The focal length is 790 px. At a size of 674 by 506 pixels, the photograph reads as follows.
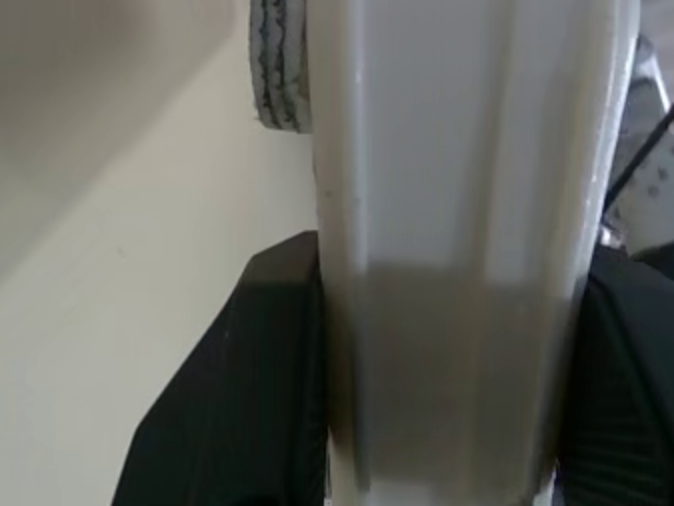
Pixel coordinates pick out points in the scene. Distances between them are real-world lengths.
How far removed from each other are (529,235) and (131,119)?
0.571 ft

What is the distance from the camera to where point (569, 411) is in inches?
3.10

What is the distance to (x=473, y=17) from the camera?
0.211 ft

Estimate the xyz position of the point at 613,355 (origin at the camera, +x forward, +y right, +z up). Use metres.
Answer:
(0.067, 0.023, -0.009)

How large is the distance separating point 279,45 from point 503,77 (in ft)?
0.07

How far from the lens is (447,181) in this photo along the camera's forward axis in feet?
0.22

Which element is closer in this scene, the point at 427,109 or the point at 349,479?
the point at 427,109

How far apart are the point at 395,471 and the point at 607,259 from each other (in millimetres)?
31

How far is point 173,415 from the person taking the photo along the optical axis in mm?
66

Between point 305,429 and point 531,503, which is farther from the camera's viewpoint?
point 531,503

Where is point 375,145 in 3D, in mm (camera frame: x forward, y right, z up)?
(68, 3, 9)

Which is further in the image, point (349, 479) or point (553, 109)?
point (349, 479)

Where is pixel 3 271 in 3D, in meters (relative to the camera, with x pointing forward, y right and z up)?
(0.172, -0.070, -0.004)

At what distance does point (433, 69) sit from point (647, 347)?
0.03 meters

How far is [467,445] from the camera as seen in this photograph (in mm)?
81

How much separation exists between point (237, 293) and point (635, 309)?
36mm

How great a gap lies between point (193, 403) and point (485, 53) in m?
0.04

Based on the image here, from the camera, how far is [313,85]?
0.227 feet

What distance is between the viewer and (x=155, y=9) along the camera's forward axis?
24.3 cm

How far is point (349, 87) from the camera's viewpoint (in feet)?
0.22

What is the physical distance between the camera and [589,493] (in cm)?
7.4
